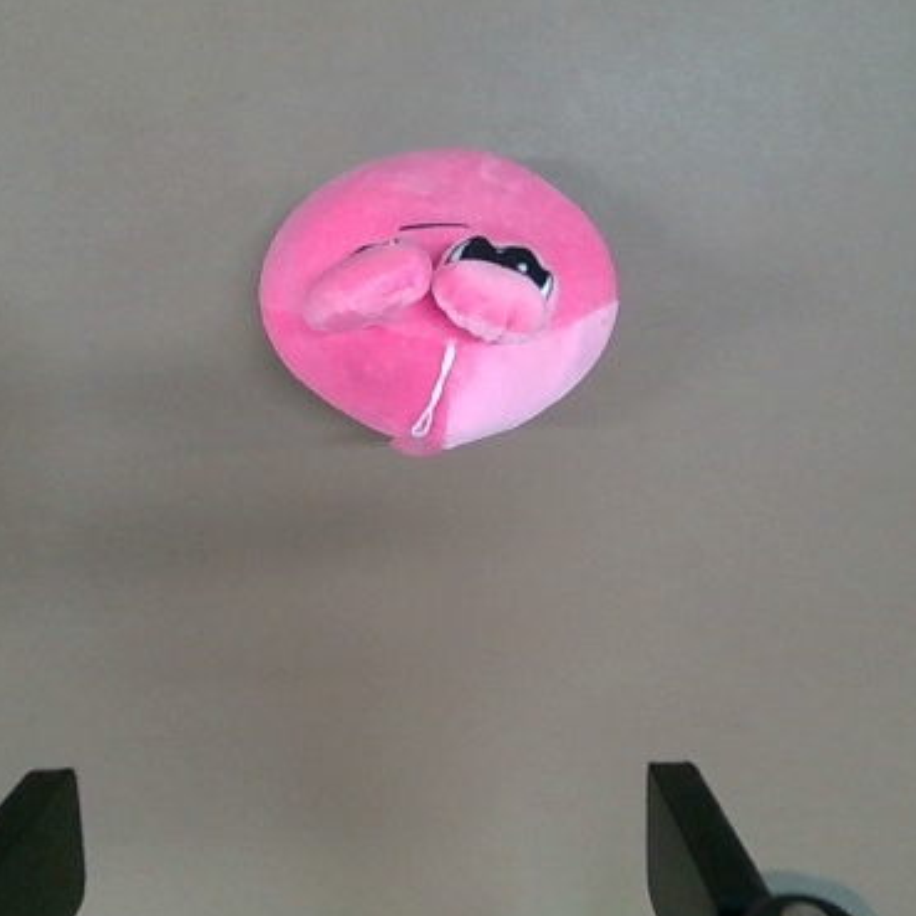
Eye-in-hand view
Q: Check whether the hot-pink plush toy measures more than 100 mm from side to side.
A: yes
